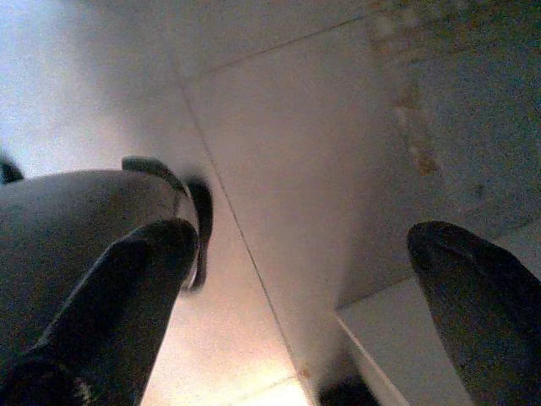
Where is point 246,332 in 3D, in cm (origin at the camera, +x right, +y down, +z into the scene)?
(-4.3, 24.9, 63.7)

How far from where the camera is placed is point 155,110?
1.927 ft

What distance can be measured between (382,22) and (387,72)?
90mm

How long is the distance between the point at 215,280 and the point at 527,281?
1.939 feet

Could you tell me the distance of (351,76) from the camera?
2.049 ft

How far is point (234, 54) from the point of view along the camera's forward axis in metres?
0.594

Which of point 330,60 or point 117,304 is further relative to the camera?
point 330,60

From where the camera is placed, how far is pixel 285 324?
643 mm

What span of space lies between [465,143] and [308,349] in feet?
1.649

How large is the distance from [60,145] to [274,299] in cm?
46.2

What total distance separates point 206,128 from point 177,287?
530 millimetres

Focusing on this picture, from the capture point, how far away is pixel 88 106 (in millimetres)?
578

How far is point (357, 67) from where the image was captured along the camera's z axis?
0.625 m

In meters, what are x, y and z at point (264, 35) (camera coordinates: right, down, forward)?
(-0.009, -0.288, 0.598)

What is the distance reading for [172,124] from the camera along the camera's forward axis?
1.941 feet

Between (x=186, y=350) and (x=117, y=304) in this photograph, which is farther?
(x=186, y=350)

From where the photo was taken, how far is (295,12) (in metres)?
0.602

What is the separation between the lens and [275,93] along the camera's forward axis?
23.91 inches

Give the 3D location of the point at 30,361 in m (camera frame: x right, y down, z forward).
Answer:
(-0.037, 0.025, 0.053)

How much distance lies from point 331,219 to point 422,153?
218mm

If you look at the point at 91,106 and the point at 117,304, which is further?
the point at 91,106
